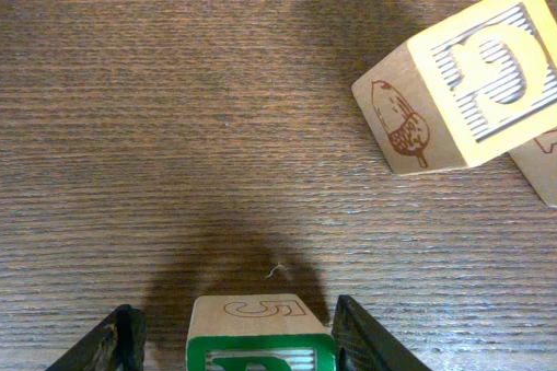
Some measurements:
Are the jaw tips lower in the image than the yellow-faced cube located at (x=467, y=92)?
Yes

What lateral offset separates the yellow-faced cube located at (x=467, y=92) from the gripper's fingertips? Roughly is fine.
Right by 0.05 m

